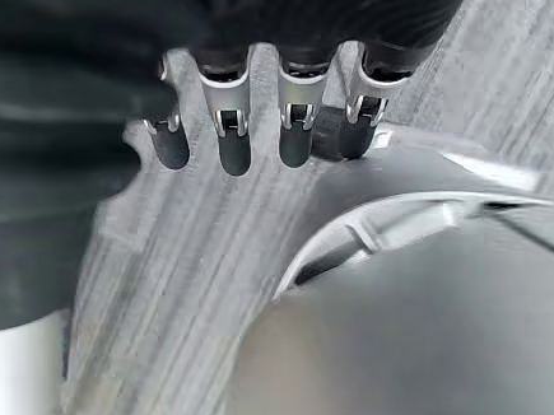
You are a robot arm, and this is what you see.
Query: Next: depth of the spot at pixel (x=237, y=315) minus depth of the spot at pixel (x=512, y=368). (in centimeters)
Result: Approx. 50.8 cm.
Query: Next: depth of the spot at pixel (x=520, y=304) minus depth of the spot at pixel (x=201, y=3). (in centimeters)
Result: Approx. 3.9 cm.
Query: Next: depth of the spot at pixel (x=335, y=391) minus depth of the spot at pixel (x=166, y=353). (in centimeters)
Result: Approx. -50.4 cm.
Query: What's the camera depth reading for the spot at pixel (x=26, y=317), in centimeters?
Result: Approx. 5.4 cm.
